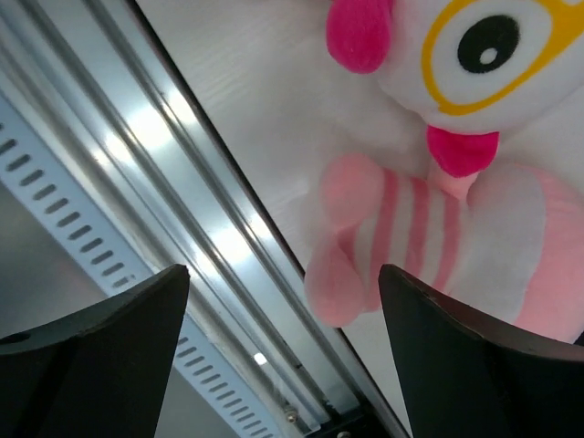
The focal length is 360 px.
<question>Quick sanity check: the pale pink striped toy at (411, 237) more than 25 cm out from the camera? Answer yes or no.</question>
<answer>No.</answer>
